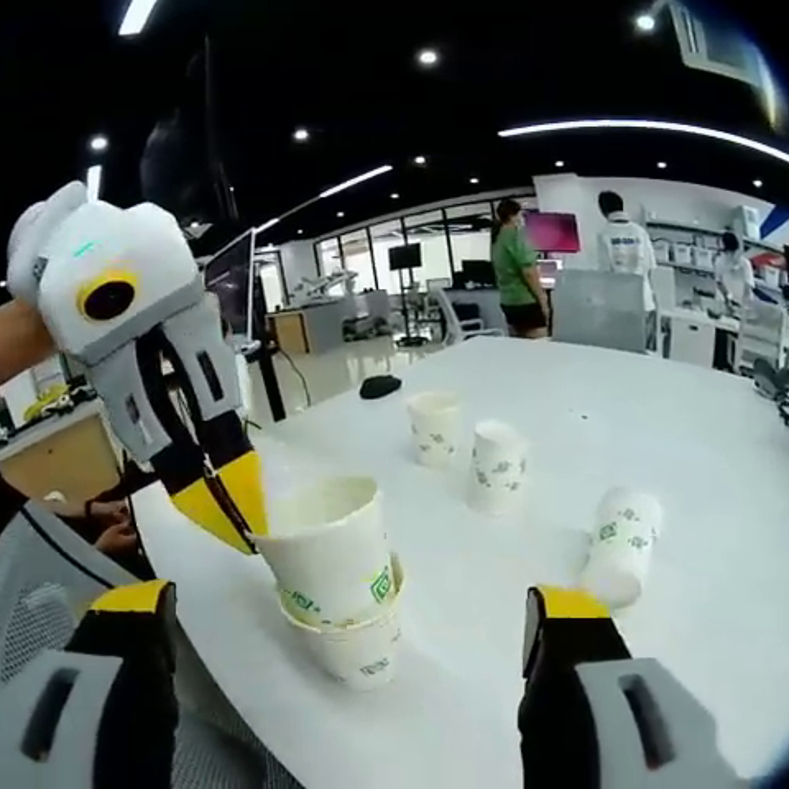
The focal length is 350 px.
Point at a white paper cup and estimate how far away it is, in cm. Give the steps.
Position in the image: (433, 410)
Edges: (433, 393), (433, 467)
Size in the image = 467 - 393 = 74 px
Real size ≈ 9.6 cm
Depth = focal length * real size / size in the image = 350 * 9.6 / 74 = 45.4 cm
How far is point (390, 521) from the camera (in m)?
0.360
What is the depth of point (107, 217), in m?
0.095
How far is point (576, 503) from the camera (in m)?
0.315
